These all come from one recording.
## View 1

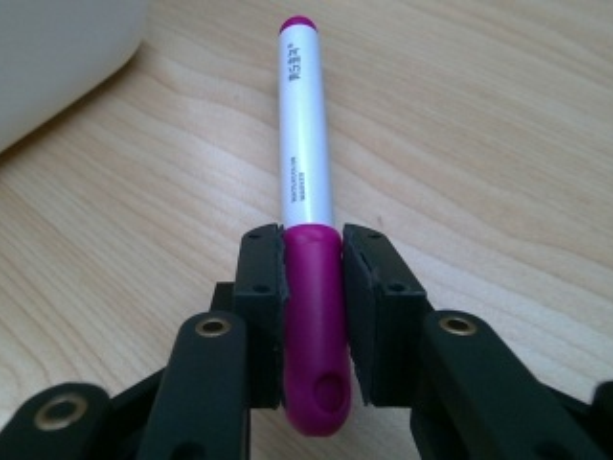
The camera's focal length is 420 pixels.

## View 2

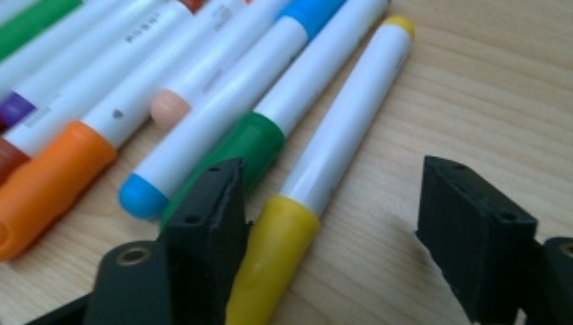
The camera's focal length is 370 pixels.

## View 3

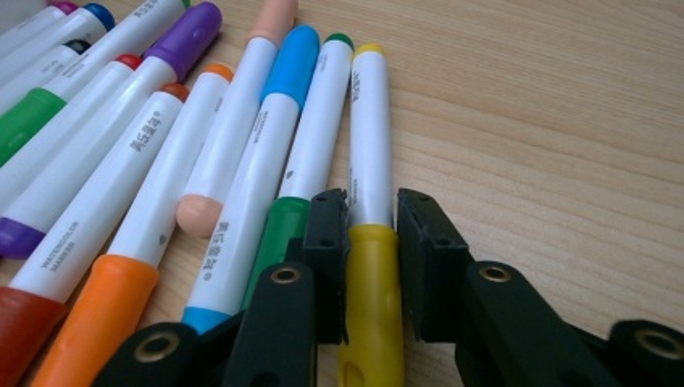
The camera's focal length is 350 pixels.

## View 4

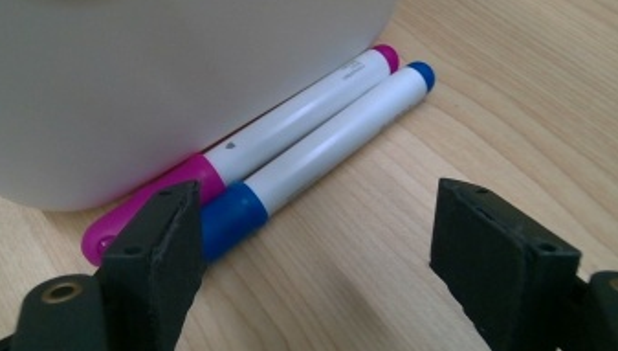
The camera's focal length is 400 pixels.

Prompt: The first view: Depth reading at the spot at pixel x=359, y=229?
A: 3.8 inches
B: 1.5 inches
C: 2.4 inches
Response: A

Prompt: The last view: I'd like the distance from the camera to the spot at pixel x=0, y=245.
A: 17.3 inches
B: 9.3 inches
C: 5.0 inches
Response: C

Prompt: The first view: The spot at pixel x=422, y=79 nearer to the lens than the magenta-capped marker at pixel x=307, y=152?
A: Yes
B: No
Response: B

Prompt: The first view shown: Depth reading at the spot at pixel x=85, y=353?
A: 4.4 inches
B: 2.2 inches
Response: A

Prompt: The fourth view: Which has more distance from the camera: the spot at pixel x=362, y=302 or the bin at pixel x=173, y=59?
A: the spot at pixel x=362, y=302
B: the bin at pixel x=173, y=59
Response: A

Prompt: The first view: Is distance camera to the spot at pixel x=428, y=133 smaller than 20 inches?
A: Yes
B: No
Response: A

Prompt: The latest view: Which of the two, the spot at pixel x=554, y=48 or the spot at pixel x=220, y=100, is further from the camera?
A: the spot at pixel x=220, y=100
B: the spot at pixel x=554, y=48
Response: B

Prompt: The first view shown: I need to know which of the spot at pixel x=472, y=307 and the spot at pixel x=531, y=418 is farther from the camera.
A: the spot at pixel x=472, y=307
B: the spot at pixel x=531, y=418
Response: A

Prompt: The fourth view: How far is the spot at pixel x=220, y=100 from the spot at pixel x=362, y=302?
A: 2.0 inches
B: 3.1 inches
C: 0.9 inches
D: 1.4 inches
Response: B

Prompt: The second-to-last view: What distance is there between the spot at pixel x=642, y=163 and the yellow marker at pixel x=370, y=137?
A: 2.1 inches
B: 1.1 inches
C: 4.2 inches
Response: C

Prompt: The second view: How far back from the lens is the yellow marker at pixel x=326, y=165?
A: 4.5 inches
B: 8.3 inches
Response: A

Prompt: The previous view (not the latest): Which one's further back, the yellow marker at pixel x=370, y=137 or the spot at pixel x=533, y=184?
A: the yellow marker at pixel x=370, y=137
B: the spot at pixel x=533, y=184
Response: B

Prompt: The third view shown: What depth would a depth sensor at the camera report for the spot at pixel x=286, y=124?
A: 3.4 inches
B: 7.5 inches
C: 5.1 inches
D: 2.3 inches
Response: C

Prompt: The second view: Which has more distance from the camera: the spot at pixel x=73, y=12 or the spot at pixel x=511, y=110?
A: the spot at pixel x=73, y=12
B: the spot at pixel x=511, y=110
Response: A

